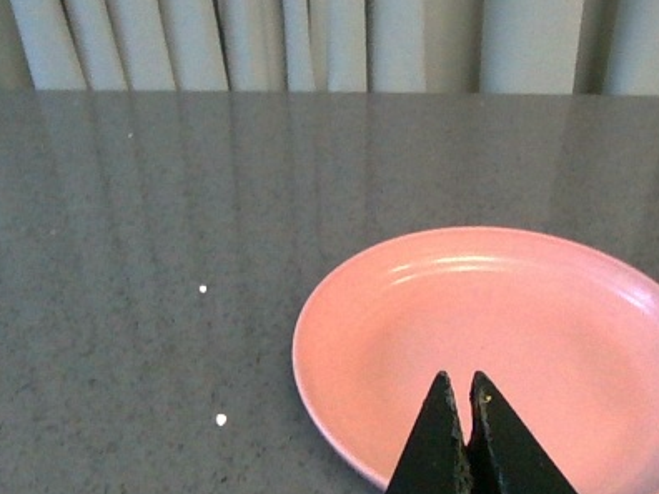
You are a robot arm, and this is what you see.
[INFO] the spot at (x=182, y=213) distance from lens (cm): 47.2
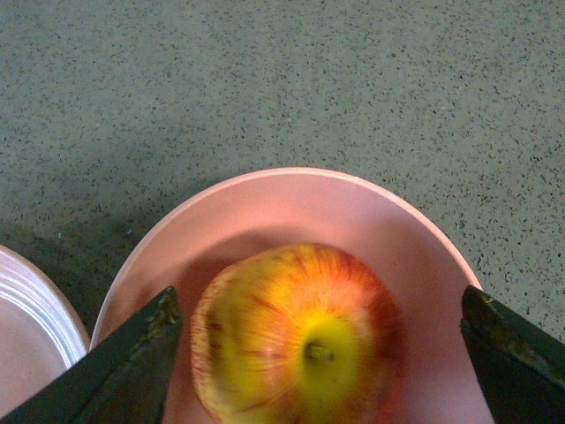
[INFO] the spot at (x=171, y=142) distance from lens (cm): 20.4
